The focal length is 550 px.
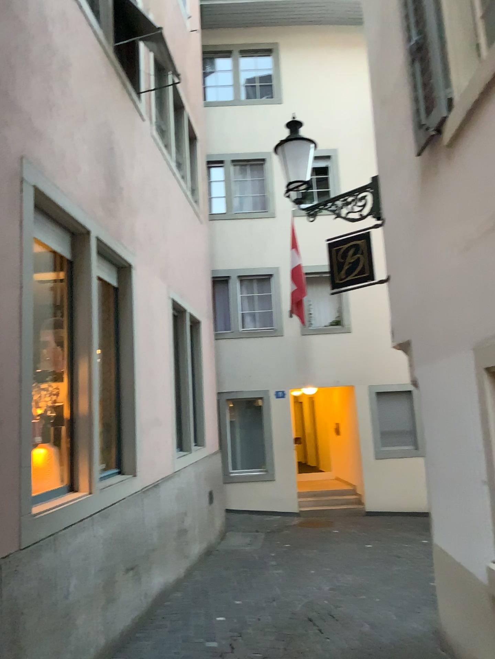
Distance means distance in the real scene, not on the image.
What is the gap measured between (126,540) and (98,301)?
1.99 metres

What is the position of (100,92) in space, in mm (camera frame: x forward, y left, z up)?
(4949, 1315, 2073)

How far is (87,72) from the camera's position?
466 cm

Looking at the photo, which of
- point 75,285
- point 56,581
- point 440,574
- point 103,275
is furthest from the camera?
point 103,275

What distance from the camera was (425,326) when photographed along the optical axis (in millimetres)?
3982

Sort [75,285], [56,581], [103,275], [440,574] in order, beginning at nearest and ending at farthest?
[56,581], [440,574], [75,285], [103,275]

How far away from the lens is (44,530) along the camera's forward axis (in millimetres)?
3244

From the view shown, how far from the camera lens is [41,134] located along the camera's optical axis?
3.62 metres

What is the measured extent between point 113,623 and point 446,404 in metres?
2.92

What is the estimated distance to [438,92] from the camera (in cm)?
323

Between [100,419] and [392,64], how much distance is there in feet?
12.3

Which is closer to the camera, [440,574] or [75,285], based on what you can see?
[440,574]

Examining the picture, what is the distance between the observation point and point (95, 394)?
430 centimetres

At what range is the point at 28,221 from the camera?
11.2ft

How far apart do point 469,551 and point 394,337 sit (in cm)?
204

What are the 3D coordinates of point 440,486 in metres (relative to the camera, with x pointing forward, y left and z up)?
(3.76, -1.33, -1.13)

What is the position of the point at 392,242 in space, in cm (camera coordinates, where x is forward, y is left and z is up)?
(475, -126, 70)

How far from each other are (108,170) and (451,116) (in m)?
3.01

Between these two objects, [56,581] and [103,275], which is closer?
[56,581]

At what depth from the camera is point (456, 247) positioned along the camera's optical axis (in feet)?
10.7

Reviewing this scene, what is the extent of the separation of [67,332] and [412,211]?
9.29 feet

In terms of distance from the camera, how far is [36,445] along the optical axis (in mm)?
3902
